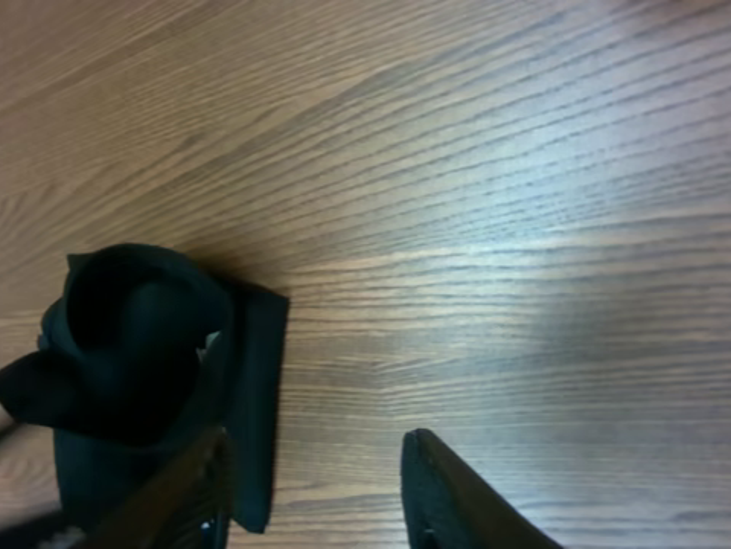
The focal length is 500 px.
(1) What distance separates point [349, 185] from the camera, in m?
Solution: 0.342m
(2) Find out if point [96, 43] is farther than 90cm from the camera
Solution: no
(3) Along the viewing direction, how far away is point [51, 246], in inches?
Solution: 18.2in
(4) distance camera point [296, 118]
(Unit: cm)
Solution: 35.1cm
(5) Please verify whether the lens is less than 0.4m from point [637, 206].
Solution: yes
